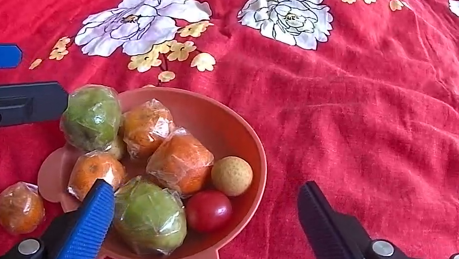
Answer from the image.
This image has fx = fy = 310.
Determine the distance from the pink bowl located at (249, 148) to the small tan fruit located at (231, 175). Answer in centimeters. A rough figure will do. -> roughly 3 cm
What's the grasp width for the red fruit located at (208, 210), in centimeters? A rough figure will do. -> Around 3 cm, I'd say.
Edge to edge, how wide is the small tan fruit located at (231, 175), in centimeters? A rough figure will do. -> Something like 3 cm.
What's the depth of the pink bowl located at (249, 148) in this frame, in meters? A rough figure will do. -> Roughly 0.20 m from the viewpoint.
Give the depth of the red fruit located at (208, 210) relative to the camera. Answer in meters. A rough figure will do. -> It's about 0.17 m away.
